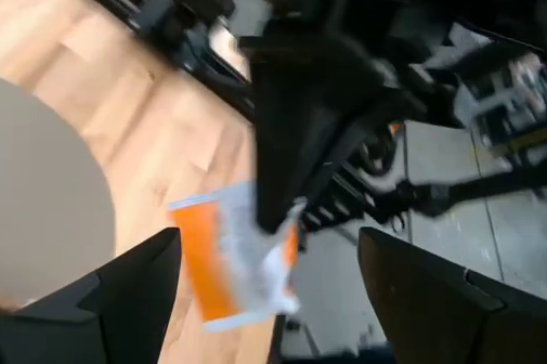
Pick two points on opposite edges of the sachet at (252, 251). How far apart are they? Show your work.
True span ≈ 5.2 cm
Opposite edges: (187, 269), (298, 239)
Span in pixels = √((298 - 187)² + (269 - 239)²) = 115 px
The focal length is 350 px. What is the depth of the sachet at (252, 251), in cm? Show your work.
Depth = focal length × true span / span in pixels = 350 × 5.2 / 115 = 15.8 cm
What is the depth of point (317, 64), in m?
0.124
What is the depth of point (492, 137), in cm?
489.9
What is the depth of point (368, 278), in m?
0.098
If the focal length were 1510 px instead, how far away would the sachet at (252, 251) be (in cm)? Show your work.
Depth = focal length × true span / span in pixels = 1510 × 5.2 / 115 = 68.3 cm
